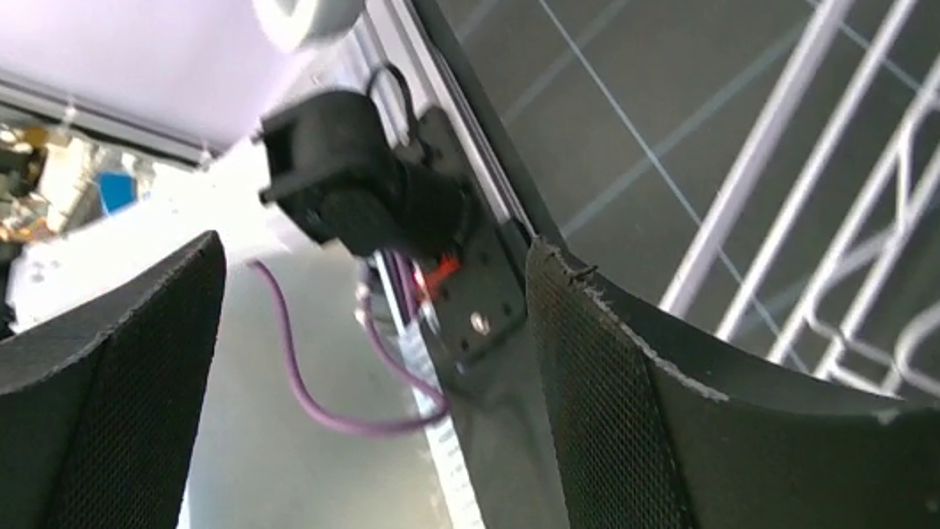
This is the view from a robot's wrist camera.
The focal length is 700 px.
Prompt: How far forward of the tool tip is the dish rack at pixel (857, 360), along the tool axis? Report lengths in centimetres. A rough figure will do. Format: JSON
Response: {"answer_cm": 4}

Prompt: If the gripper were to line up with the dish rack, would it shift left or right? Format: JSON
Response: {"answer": "right"}

